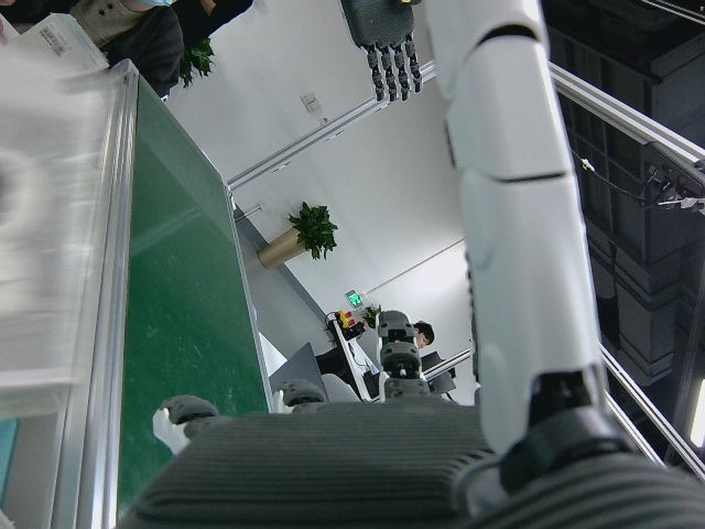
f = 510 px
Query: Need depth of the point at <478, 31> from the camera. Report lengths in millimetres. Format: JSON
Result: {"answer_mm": 90}
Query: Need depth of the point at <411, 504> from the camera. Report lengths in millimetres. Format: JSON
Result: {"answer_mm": 74}
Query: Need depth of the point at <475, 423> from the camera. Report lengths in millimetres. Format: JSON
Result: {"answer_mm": 95}
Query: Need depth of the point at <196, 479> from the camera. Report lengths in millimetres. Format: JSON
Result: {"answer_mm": 78}
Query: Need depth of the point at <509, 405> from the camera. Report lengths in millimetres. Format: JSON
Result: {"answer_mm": 76}
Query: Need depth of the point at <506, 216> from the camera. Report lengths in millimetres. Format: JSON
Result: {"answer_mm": 80}
